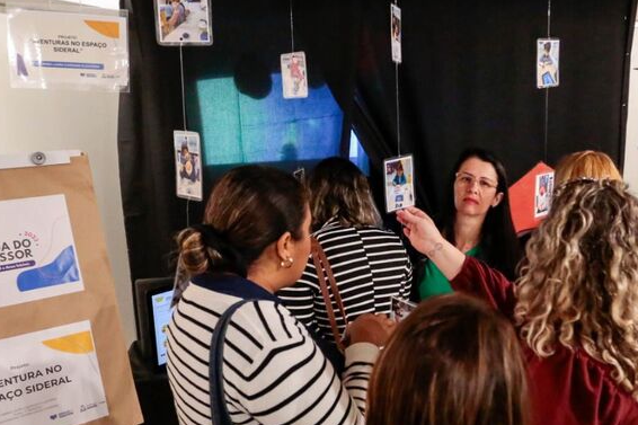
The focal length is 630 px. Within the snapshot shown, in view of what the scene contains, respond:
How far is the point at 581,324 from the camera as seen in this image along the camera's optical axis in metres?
1.29

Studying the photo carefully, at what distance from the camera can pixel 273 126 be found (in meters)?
2.94

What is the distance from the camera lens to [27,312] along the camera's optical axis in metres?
1.81

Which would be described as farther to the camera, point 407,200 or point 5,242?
point 407,200

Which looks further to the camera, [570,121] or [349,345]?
[570,121]

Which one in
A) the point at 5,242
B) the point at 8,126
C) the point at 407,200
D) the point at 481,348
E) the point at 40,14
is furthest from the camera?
the point at 8,126

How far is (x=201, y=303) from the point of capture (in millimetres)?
1268

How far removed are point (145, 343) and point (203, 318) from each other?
4.18 ft

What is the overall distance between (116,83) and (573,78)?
1882 mm

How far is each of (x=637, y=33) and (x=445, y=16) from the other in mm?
2995

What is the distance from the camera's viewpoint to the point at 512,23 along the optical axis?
2785 mm

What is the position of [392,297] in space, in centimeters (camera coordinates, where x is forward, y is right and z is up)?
(207, 25, -28)

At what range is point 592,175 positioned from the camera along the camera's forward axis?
7.68 ft

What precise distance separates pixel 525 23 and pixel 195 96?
1495 mm

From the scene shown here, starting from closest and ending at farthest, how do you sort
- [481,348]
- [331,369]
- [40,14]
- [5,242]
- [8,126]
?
[481,348]
[331,369]
[5,242]
[40,14]
[8,126]

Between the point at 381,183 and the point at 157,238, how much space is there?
1061mm

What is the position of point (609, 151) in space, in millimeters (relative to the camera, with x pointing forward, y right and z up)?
(2747, 1310, 276)

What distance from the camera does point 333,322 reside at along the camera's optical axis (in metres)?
1.86

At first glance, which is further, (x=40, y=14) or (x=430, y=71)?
(x=430, y=71)

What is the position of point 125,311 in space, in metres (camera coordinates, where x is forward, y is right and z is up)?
(3.99, -1.17, -0.61)

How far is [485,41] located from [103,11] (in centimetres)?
158

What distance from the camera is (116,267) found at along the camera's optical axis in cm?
411

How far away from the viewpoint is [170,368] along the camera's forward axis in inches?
55.6
